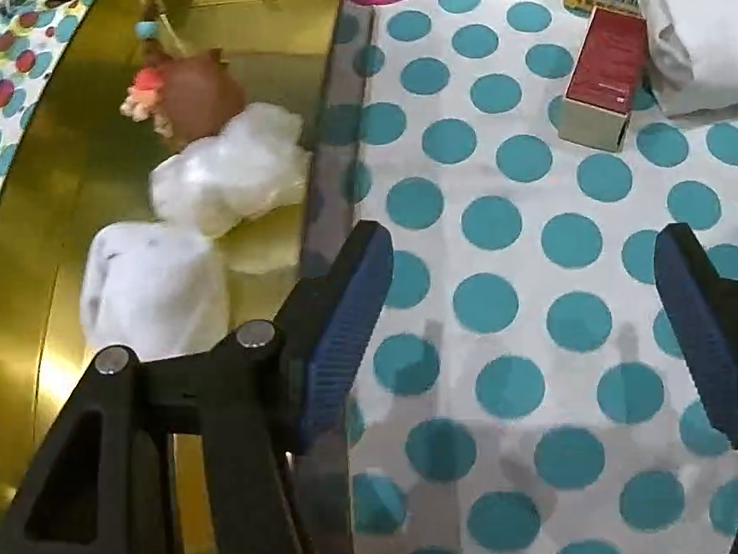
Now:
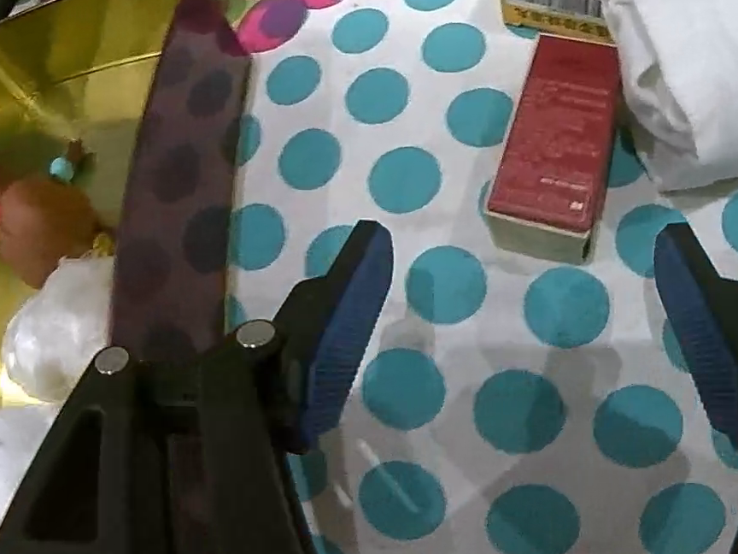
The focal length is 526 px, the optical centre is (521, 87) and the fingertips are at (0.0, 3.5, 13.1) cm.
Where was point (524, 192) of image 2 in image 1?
[587, 89]
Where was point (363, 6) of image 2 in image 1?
out of view
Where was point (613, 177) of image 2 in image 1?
[636, 105]
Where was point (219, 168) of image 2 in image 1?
[351, 79]
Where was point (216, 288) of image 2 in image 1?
[347, 155]
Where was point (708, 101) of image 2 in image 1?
[702, 49]
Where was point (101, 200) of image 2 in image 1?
[250, 87]
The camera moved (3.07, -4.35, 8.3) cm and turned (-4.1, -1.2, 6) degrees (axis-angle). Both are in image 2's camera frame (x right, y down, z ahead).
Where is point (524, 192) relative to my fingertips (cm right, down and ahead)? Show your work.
In image 1: (587, 89)
Lens distortion: small
With the camera's turn undone = (587, 89) rotated by (4.1, 1.2, -6) degrees = (596, 44)
Disparity in y = 44 - 192 = -148 px
Pixels from centre = 44 - 87 = -43 px
Depth = (focal length * move down - pixels from centre * move ahead) / disparity = (526 * (-4.35) - (-43) * 8.3) / (-148) = (-2288.1 - (-356.9)) / (-148) = -1931.2 / (-148) = 13.0 cm
Right of the camera = (x - centre x) * depth / focal length = (524 - 521) * 13.0 / 526 = 0.1 cm
Down from the camera = (y - centre y) * depth / focal length = (192 - 87) * 13.0 / 526 = 2.6 cm
From the fingertips = (right, down, depth) - fingertips = (0.1, 2.6, 13.0) - (0.0, 3.5, 13.1) = (0.1, -0.9, -0.1) cm
Is that point where the fingertips would close? yes
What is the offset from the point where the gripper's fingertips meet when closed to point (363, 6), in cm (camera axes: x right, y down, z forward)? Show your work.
In image 1: out of view, so can't triangulate
Estimated depth ~ 21.2 cm
Right of the camera ~ -6.6 cm
Down from the camera ~ -3.4 cm
From the fingertips = (right, down, depth) - fingertips = (-6.6, -3.4, 21.2) - (0.0, 3.5, 13.1) = (-6.6, -6.9, 8.1) cm
Is that point where the fingertips would close? no
